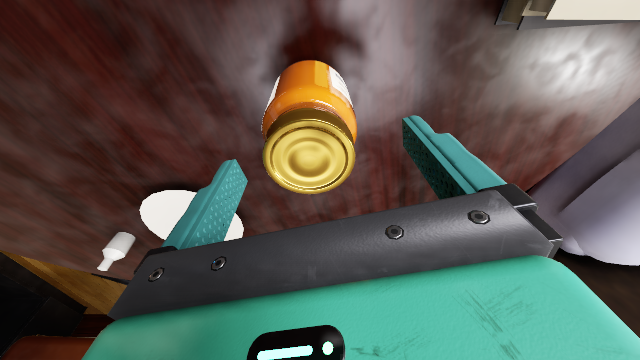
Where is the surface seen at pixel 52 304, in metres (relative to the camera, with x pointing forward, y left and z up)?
(1.423, 1.695, -0.789)

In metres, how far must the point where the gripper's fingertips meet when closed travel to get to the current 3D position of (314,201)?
0.18

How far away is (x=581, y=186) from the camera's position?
1.408 feet

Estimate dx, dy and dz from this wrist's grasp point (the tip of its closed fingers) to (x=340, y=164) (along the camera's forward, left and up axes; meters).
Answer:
(-0.005, -0.015, -0.009)

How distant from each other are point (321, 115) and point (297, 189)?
56 millimetres

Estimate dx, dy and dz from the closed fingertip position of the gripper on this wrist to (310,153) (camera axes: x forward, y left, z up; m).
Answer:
(-0.012, 0.005, -0.002)

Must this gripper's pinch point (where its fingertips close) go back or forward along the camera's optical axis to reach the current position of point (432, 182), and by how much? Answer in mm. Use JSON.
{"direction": "back", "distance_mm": 42}

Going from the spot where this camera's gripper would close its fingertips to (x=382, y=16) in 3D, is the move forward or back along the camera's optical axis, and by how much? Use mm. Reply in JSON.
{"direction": "forward", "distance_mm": 30}

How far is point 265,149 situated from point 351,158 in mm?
54

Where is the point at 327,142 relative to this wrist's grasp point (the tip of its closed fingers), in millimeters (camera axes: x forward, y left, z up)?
(-16, -6, 4)

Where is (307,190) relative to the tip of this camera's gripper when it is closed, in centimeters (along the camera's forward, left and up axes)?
(0.8, 0.8, -2.6)

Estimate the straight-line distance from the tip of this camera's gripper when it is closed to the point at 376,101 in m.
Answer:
0.11

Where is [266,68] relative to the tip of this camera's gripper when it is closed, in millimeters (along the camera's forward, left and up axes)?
(53, 48, 83)

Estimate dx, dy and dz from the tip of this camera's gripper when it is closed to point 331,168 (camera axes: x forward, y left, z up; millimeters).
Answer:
(-2, -9, -11)

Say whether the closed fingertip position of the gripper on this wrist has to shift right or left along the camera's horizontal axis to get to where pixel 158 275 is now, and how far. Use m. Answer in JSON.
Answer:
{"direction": "left", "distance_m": 0.047}

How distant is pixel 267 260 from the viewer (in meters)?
0.06

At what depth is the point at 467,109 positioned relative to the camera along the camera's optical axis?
23.5 centimetres

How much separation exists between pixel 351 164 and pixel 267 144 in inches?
2.13

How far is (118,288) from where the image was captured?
149.7 cm

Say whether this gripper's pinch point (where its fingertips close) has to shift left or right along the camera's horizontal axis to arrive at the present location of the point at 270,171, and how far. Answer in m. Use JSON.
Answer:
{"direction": "left", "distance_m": 0.031}
